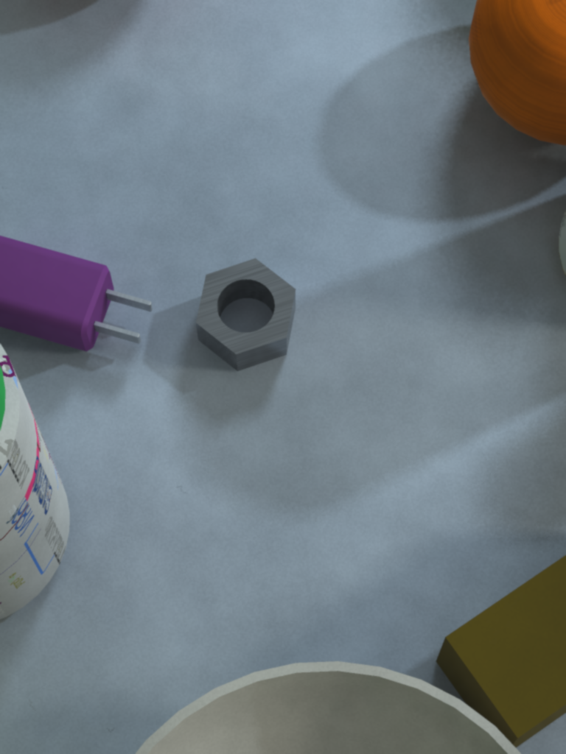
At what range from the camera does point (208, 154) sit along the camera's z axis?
0.653 metres

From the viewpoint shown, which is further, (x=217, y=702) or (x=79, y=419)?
(x=79, y=419)

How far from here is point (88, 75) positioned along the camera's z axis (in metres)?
0.665

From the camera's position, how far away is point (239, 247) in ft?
2.100

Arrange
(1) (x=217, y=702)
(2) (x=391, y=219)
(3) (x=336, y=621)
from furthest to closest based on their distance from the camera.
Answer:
(2) (x=391, y=219) > (3) (x=336, y=621) > (1) (x=217, y=702)

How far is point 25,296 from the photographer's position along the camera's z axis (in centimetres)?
60.9

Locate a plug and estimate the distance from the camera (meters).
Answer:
[58,296], 0.608 meters

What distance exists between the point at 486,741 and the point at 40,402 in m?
0.198

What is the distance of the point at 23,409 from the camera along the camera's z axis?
0.496 m

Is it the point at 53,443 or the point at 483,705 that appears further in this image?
the point at 53,443

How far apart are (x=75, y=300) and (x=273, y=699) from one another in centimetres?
15.6

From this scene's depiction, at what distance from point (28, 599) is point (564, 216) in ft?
0.755

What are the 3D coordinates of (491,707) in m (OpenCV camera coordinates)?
(0.065, 0.103, 0.548)

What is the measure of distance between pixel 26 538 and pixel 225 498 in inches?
3.52

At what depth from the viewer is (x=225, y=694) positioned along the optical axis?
538 mm

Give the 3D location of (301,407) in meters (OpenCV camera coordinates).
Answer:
(0.007, 0.011, 0.618)

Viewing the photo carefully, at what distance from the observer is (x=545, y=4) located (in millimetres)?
597

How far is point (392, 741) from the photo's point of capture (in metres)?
0.558
